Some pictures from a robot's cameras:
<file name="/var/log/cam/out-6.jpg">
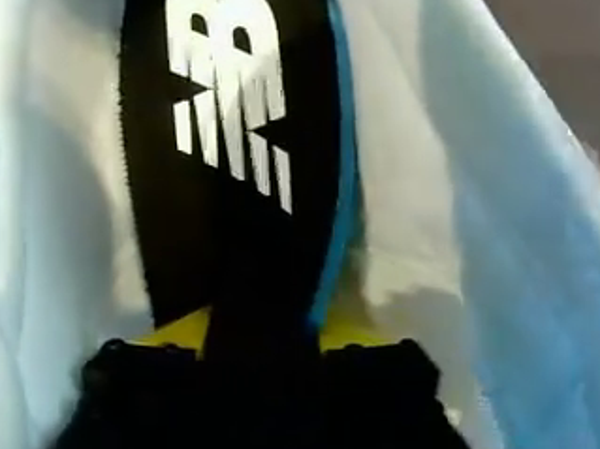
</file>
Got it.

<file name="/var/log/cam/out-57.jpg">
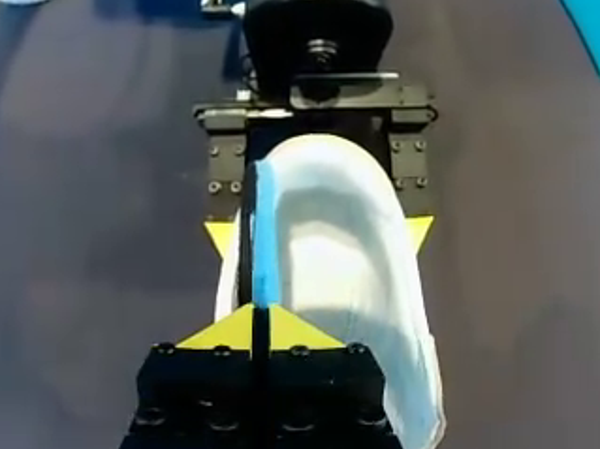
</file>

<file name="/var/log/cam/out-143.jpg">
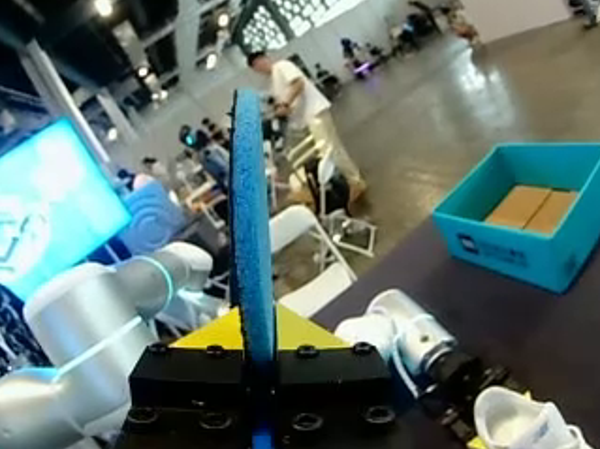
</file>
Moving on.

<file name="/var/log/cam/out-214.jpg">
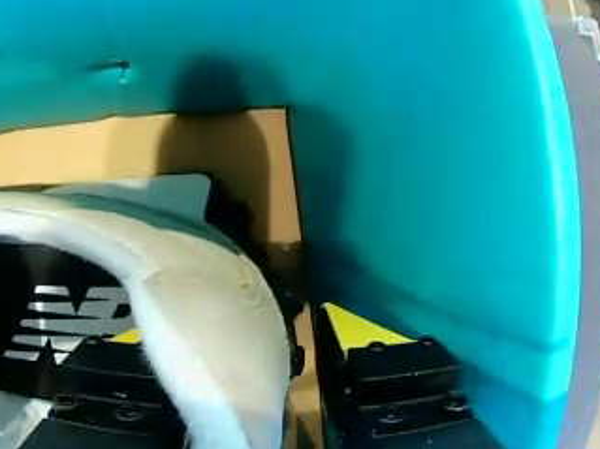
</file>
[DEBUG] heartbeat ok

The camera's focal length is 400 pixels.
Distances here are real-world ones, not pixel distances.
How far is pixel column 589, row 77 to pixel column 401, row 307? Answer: 31.3 centimeters
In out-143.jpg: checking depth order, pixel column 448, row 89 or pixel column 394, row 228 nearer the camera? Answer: Pixel column 394, row 228
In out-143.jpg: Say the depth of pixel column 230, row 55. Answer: 683.7 centimeters
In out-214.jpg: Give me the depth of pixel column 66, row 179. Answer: 14.9 centimeters
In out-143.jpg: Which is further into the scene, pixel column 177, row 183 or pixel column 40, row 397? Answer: Pixel column 177, row 183
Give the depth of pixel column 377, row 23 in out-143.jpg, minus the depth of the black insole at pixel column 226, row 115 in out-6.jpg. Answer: 675.5 centimeters
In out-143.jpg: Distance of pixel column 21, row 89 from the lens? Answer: 513.2 centimeters
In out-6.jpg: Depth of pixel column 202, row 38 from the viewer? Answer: 8.4 centimeters
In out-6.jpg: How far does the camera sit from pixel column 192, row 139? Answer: 9.2 centimeters
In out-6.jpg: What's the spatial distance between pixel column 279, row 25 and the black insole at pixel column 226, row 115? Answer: 2.4 centimeters
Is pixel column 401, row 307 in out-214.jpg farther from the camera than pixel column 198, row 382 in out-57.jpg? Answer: Yes
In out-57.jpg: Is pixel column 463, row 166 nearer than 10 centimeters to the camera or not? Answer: No
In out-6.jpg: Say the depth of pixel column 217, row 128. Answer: 9.0 centimeters
